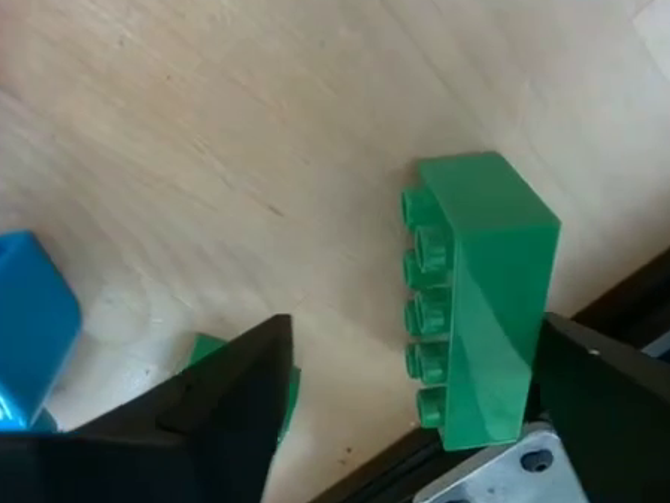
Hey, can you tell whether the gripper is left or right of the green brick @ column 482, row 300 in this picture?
Left.
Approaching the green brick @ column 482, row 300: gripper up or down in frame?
Up.
